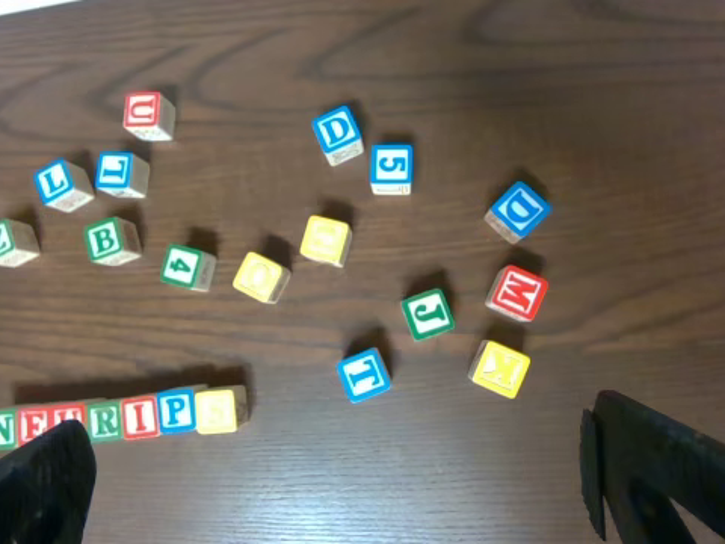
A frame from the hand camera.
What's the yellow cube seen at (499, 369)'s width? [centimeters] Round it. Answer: Around 3 centimeters
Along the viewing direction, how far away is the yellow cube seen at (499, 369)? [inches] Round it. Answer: Around 13 inches
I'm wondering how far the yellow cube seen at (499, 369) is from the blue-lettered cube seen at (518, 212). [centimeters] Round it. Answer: Around 11 centimeters
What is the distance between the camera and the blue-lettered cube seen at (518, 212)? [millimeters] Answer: Around 341 millimeters
